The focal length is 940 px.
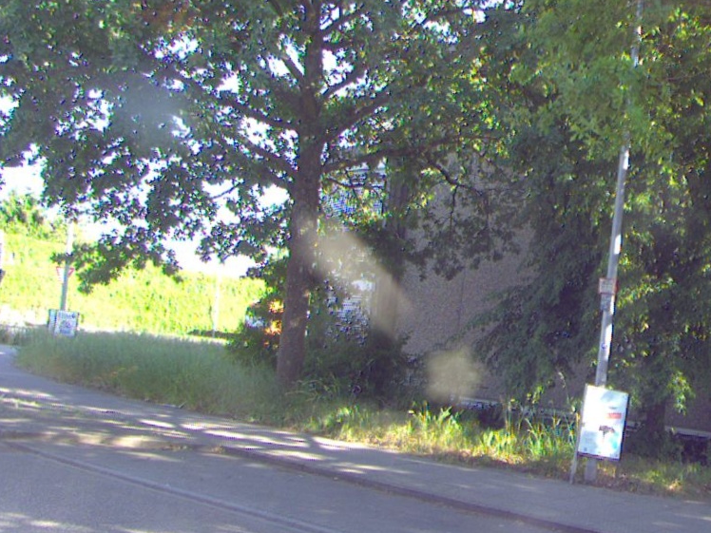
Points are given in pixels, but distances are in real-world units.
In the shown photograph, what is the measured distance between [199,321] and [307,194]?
6743cm

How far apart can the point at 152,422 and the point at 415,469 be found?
4.35m

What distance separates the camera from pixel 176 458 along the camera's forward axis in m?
11.7

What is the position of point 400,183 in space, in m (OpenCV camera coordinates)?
(1.15, -1.93, 23.47)

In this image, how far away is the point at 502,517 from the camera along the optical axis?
30.6 feet

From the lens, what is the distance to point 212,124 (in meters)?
16.7

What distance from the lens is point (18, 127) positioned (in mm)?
17819

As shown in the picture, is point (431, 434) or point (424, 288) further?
point (424, 288)

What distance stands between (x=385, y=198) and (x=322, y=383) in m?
5.30

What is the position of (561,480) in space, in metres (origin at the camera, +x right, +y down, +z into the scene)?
(2.63, 2.64, 11.75)

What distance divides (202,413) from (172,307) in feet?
218

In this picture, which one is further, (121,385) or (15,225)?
(15,225)

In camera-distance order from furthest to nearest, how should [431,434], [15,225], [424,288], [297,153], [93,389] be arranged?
[15,225]
[424,288]
[297,153]
[93,389]
[431,434]

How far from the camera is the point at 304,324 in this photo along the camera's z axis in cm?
1719

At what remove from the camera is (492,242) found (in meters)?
22.4

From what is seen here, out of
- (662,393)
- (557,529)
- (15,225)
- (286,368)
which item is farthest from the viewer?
(15,225)

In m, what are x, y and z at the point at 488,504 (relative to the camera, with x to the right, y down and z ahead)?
(1.37, 2.40, 9.69)

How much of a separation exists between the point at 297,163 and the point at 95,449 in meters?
10.3

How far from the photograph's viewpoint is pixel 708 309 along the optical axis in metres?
13.0

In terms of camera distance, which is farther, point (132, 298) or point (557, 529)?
point (132, 298)

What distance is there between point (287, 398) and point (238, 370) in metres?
3.39

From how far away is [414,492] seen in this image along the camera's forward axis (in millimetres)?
10198

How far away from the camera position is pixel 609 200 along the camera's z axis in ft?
43.3
